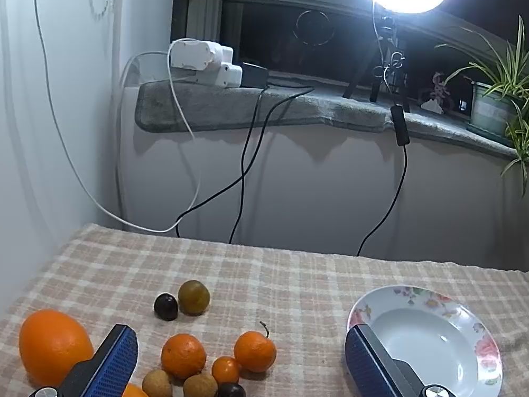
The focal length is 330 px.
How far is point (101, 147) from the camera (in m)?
0.506
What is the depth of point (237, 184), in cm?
58.2
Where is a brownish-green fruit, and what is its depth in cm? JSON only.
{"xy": [193, 297], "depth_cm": 32.9}
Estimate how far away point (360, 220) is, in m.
0.596
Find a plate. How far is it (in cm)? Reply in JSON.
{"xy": [422, 328], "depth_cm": 31.8}
